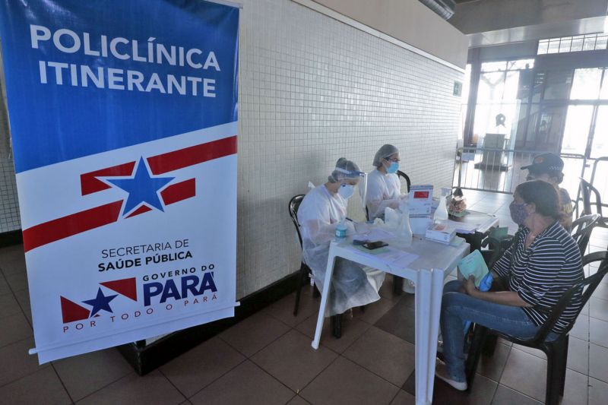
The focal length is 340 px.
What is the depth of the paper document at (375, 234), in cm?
216.8
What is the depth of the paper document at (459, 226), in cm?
240.5
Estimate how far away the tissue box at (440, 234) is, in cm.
212.3
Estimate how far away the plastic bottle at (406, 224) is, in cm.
210.2
